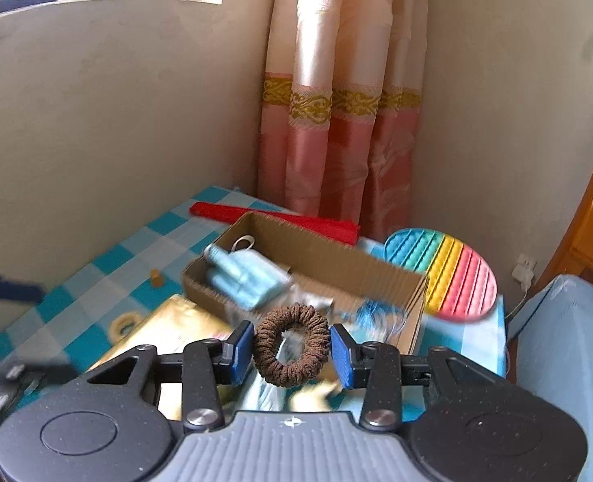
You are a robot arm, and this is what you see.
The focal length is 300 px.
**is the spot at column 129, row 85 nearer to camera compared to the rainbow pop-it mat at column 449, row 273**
yes

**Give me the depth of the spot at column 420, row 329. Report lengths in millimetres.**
330 mm

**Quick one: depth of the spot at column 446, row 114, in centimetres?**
84.6 cm

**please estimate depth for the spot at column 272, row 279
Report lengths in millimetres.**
282 mm

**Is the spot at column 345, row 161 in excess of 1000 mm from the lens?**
no

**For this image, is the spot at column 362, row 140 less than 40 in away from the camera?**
yes

